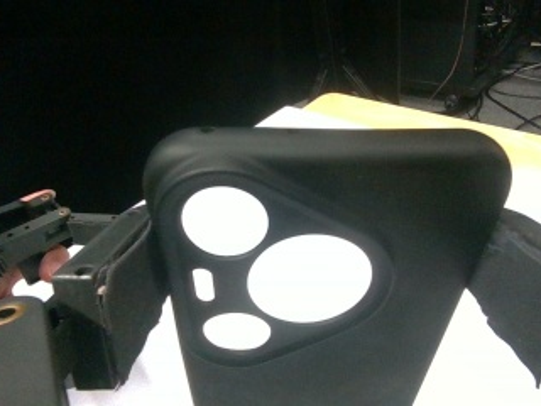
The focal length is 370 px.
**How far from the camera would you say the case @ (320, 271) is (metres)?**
About 0.082 metres

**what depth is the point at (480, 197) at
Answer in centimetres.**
About 7.5 centimetres

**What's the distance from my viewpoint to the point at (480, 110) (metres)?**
About 1.523 metres

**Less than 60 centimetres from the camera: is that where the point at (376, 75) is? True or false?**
False

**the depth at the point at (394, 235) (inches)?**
About 3.1 inches

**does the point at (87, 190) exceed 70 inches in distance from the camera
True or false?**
False

